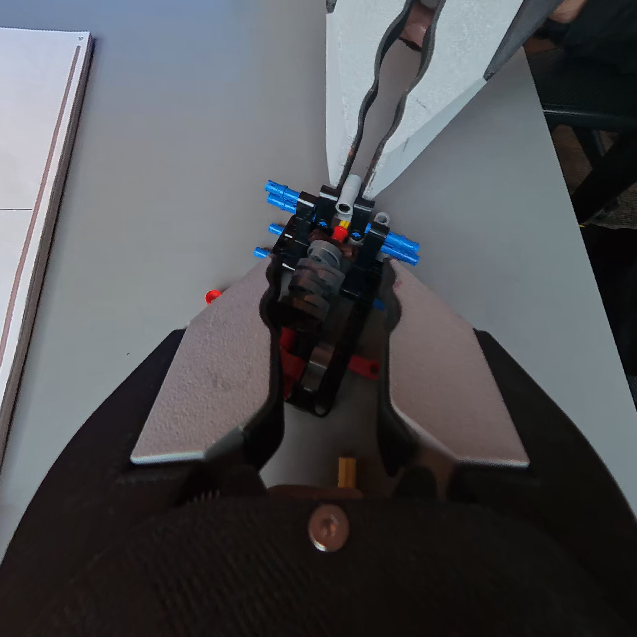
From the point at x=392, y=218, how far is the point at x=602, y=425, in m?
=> I get 0.146m.
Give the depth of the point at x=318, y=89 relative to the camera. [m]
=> Estimated at 0.213m.
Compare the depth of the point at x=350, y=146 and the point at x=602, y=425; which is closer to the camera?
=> The point at x=350, y=146 is nearer.
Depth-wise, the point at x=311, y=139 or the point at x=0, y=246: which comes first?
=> the point at x=0, y=246
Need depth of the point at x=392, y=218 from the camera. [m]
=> 0.188m or so.
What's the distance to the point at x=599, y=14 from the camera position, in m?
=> It's 0.196m away.
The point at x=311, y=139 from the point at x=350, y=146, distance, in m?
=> approx 0.083m
